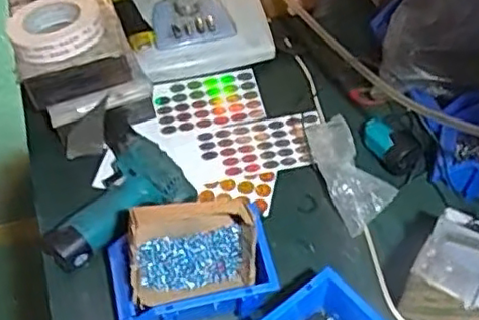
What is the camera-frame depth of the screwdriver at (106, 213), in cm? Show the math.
Opposite edges: (52, 259), (162, 149)
Actual size parallel to the image plane ≈ 20.8 cm
Size in pixels = √((162 − 52)² + (259 − 149)²) = 156 px
Focal length ≈ 650 px
Distance from the camera = focal length × actual size ÷ size in pixels = 650 × 20.8 ÷ 156 = 86.7 cm
